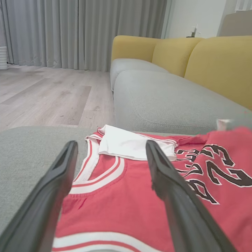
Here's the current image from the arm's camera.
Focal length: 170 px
Query: how about pixel (79,85), is it farther than 1200 millimetres from the camera
Result: yep
Query: Give the depth of pixel (220,20) relative to the camera.
Result: approximately 1668 millimetres
Query: Report the point-to-point distance between pixel (220,20) and the jersey @ (132,196).
Result: approximately 2001 millimetres
Query: What distance separates pixel (79,85) from pixel (206,107)?
Result: approximately 1901 millimetres
